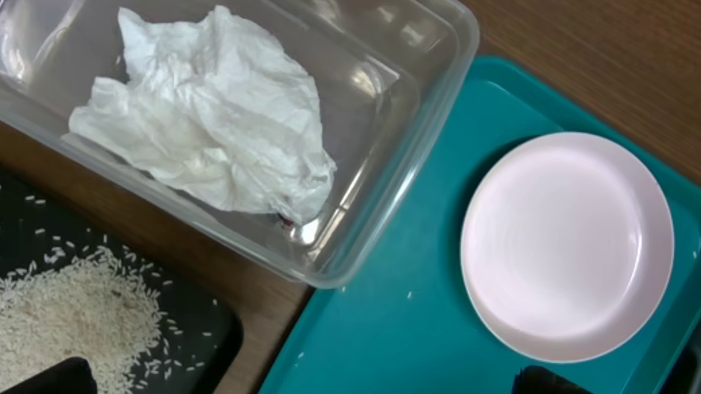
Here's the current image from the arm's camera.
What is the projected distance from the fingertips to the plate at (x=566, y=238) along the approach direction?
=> 26 cm.
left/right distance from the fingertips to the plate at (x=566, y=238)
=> 22 cm right.
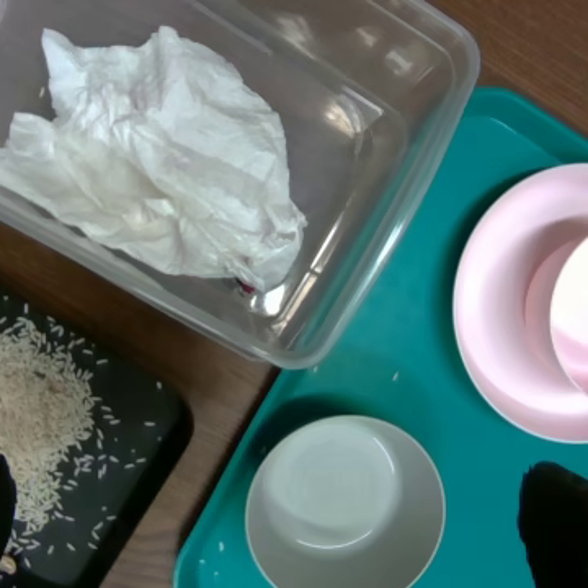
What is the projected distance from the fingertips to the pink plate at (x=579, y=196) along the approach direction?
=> 28 cm.
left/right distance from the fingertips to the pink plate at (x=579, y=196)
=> 21 cm right.
